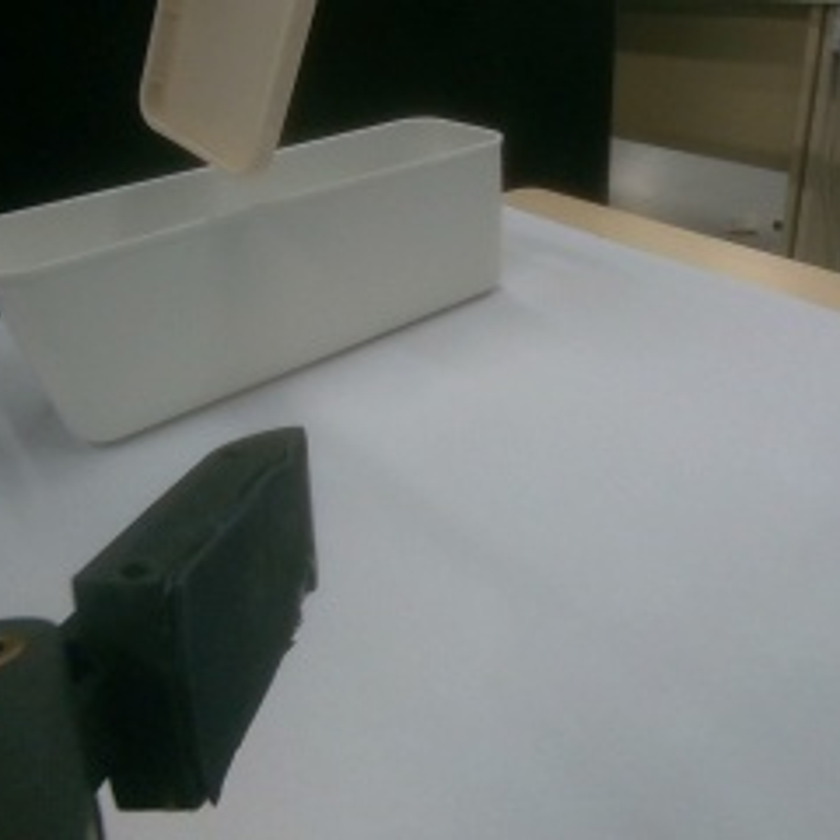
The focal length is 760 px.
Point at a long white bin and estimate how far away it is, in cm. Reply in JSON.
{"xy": [180, 285], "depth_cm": 35.4}
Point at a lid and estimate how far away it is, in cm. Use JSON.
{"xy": [225, 43], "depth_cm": 33.3}
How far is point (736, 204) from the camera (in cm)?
248.6
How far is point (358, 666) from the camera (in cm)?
25.2
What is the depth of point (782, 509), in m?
0.302
